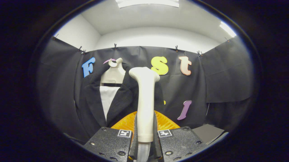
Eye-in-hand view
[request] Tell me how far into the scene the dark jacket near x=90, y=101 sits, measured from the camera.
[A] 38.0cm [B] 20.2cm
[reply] B
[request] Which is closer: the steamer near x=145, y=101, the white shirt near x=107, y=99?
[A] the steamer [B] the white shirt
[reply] A
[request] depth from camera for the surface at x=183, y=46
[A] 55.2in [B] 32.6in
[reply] B
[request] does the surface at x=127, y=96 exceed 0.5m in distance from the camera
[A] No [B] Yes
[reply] A
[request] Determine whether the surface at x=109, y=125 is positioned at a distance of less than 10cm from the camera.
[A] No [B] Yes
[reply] A
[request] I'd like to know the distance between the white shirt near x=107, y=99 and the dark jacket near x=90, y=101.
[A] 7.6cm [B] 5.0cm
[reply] A
